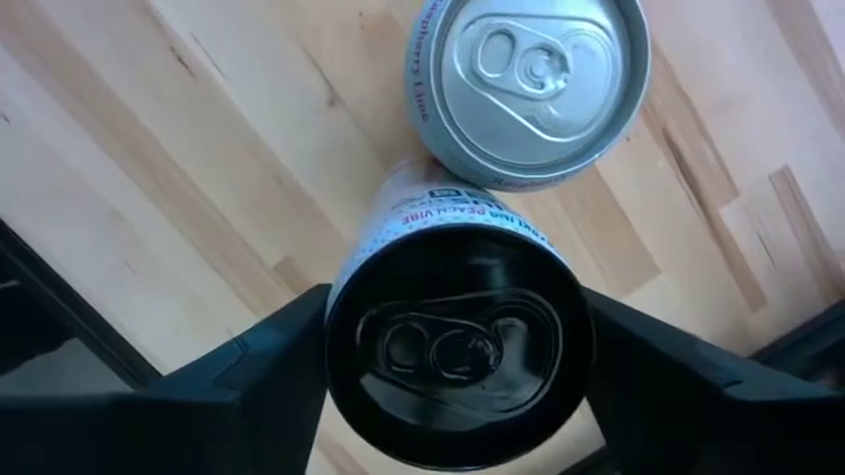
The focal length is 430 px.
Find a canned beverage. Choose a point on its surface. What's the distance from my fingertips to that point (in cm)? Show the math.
Where the fingertips would meet: pixel (462, 308), depth ≈ 10.9 cm
Canned beverage: pixel (526, 70), depth ≈ 10.3 cm
Forward = object depth - fingertip depth = 10.3 - 10.9 = -0.6 cm
Right of the fingertips ≈ 1.5 cm
Down from the fingertips ≈ -5.8 cm
Straight-line distance = sqrt(forward^2 + right^2 + down^2) = sqrt((-0.6)^2 + 1.5^2 + (-5.8)^2) = 6.0 cm
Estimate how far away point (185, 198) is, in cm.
23.0
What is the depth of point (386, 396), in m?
0.089
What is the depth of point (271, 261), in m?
0.241
